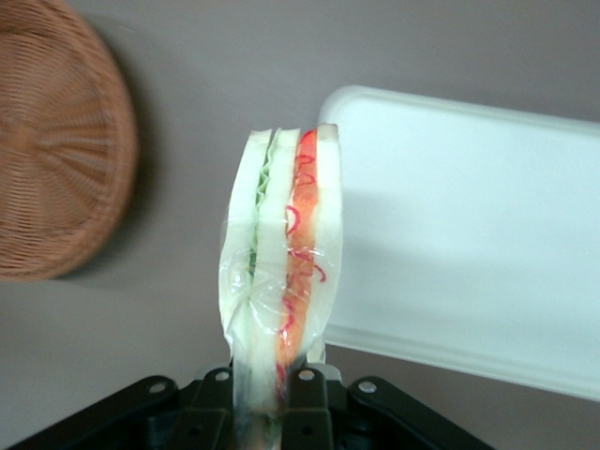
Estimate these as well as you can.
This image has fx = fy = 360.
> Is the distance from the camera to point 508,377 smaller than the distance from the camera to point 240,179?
no
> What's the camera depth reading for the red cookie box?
red cookie box not found
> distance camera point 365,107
36.0 centimeters
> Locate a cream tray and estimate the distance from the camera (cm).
469,233, 36.9 centimeters
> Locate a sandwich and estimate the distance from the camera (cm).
281,271, 12.6 centimeters
